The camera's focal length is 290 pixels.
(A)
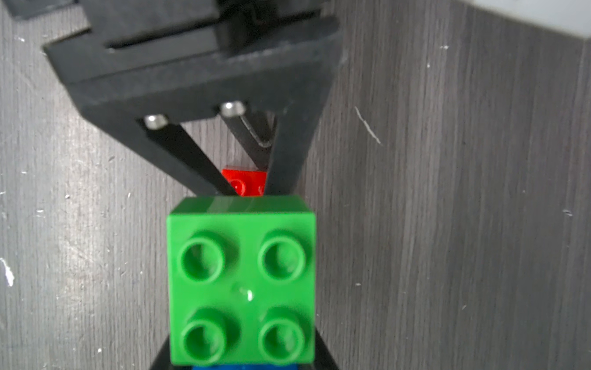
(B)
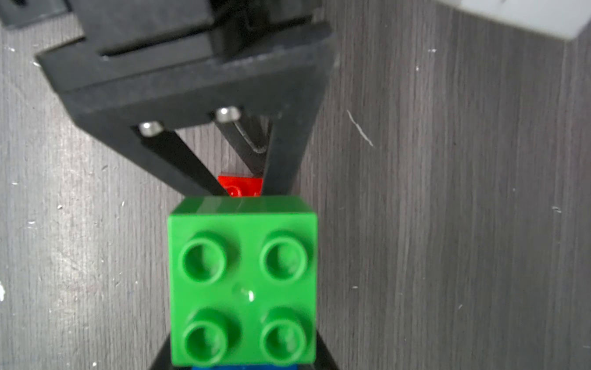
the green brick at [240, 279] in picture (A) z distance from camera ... 6.6cm
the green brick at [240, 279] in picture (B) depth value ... 6.7cm
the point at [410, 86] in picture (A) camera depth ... 16.8cm
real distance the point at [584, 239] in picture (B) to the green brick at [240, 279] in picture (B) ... 22.0cm
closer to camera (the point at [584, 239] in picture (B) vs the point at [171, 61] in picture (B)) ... The point at [171, 61] in picture (B)
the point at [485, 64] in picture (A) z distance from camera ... 17.3cm
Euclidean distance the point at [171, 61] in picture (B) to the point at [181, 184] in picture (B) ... 4.5cm
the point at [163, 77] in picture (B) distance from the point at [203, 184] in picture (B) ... 4.4cm
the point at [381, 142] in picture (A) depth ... 16.9cm
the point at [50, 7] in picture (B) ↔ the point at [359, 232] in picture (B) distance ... 15.9cm
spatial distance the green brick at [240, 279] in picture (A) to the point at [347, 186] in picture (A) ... 11.2cm
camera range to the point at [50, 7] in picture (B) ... 5.0cm
